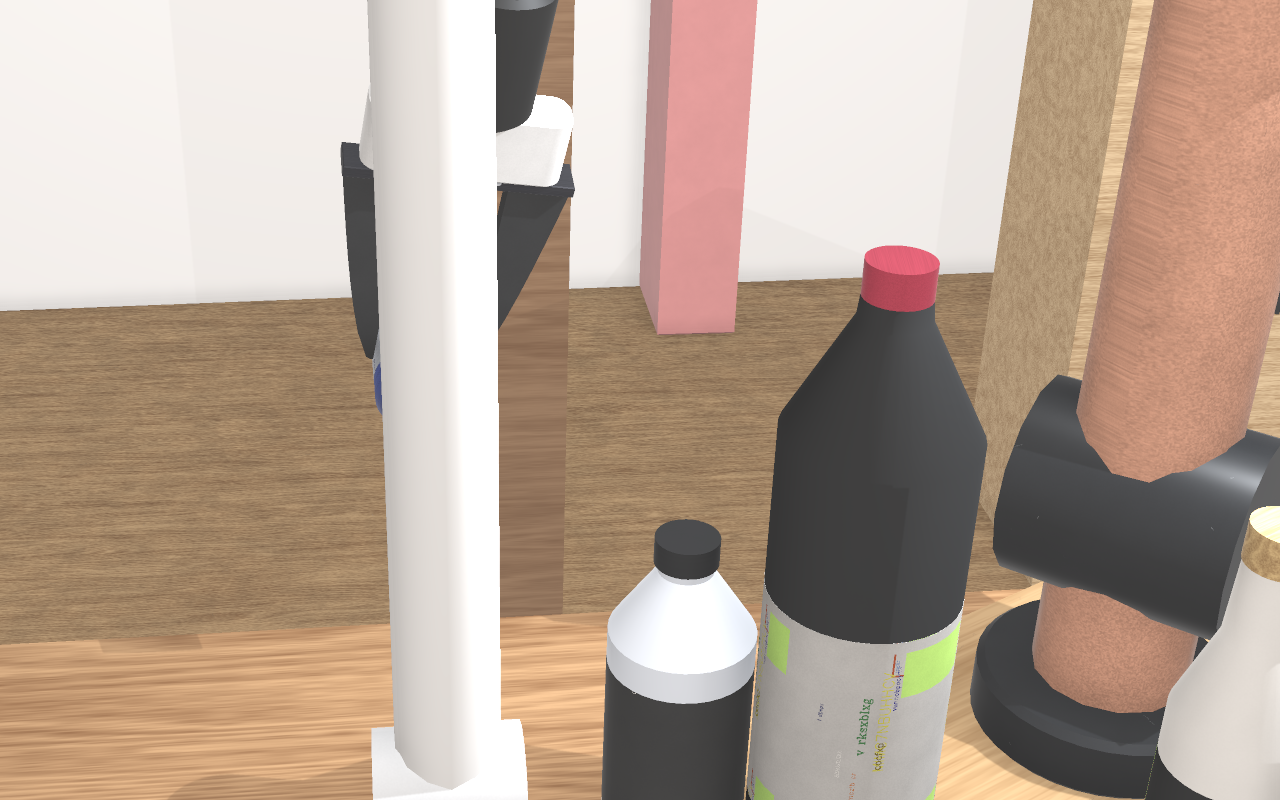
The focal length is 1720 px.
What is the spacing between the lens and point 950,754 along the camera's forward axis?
899mm

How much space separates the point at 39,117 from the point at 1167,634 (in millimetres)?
2805

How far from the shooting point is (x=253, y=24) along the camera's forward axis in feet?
10.495

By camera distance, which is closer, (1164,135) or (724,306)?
(1164,135)

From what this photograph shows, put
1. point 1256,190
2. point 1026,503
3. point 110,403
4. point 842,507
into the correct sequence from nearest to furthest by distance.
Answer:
point 842,507
point 1256,190
point 1026,503
point 110,403

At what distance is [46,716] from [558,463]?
1380 millimetres

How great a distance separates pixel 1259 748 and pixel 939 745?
0.144m

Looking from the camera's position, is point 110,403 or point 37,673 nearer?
point 37,673

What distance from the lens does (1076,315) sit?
7.975 feet

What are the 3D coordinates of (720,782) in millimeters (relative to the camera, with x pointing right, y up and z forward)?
(38, -178, 800)

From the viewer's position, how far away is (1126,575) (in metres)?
0.829

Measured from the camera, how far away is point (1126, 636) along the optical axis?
33.77 inches

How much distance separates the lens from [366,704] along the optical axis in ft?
3.014

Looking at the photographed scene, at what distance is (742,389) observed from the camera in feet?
10.479

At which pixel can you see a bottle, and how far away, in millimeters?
(867, 553), 699 millimeters

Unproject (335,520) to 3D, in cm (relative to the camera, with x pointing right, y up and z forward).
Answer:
(-48.6, -19.2, 273.9)

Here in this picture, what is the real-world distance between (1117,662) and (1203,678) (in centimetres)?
16.9

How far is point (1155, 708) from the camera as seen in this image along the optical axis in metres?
0.881
